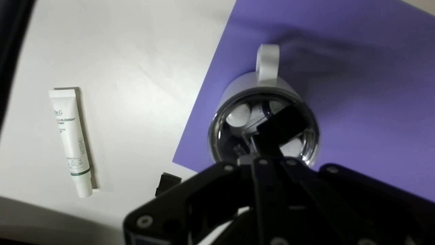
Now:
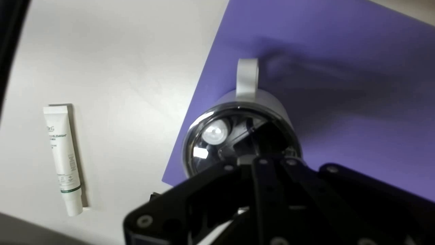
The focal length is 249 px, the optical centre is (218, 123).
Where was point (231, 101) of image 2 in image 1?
[255, 87]
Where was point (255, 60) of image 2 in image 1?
[277, 46]
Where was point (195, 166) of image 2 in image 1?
[220, 148]
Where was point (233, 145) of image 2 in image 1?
[257, 127]
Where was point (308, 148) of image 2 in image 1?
hidden
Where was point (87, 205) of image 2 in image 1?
[97, 186]
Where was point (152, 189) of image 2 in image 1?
[162, 170]
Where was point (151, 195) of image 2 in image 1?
[162, 176]
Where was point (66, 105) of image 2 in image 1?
[73, 89]
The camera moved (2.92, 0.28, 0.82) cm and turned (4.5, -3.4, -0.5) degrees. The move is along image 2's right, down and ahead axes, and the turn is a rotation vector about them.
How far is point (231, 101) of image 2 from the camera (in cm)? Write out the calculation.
In image 1: (255, 87)
Lens distortion: small
Corrected for the turn = (255, 87) rotated by (-4.5, 3.4, 0.5) degrees = (270, 107)
Parallax in x = 270 - 231 = 39 px
Pixels from centre = 270 - 218 = 52 px
Depth = (focal length × move right - pixels from centre × move ahead) / parallax = (249 × 2.92 - 52 × 0.82) / 39 = (727.08 - 42.64) / 39 = 684.44 / 39 = 17.5 cm
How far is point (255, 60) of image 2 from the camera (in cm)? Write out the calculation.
In image 1: (277, 46)
Lens distortion: small
Corrected for the turn = (277, 46) rotated by (-4.5, 3.4, 0.5) degrees = (292, 67)
Parallax in x = 292 - 255 = 37 px
Pixels from centre = 292 - 218 = 74 px
Depth = (focal length × move right - pixels from centre × move ahead) / parallax = (249 × 2.92 - 74 × 0.82) / 37 = (727.08 - 60.68) / 37 = 666.4 / 37 = 18.0 cm
